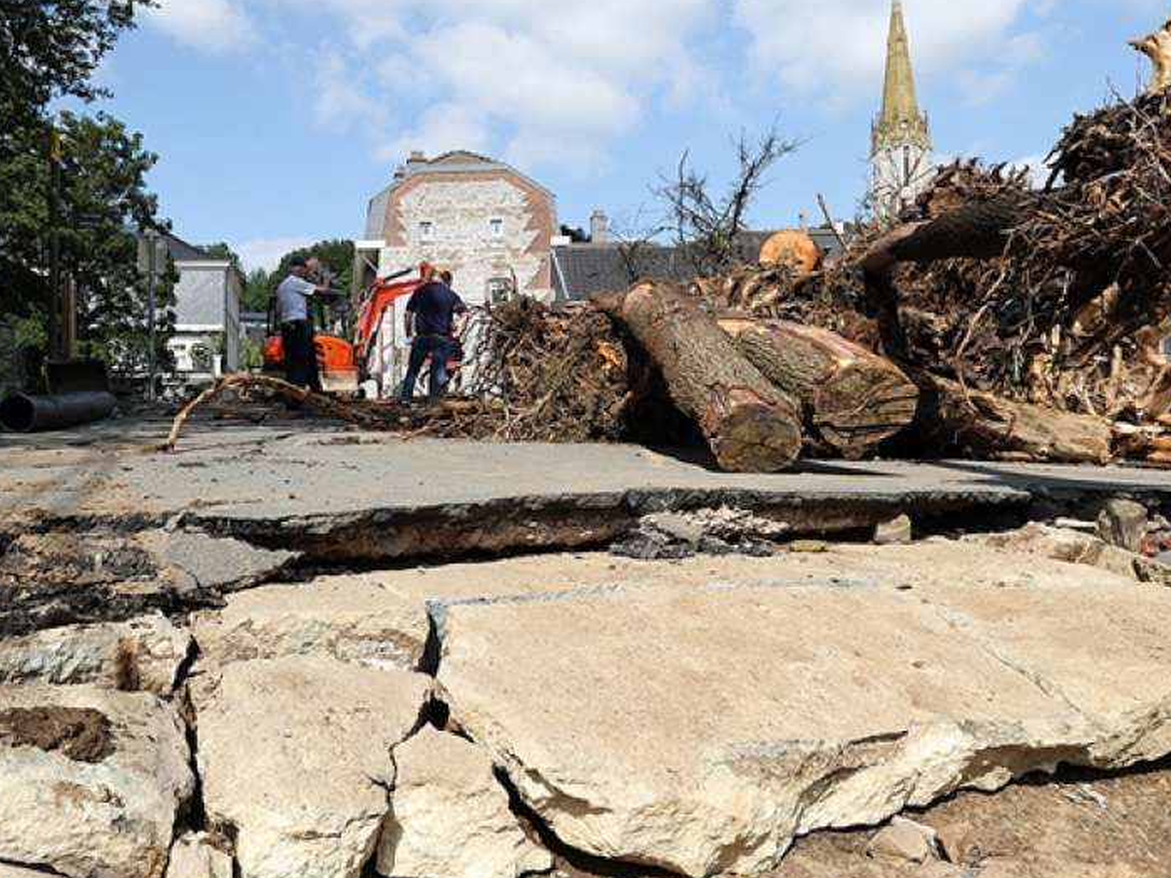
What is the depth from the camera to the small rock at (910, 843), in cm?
256.1
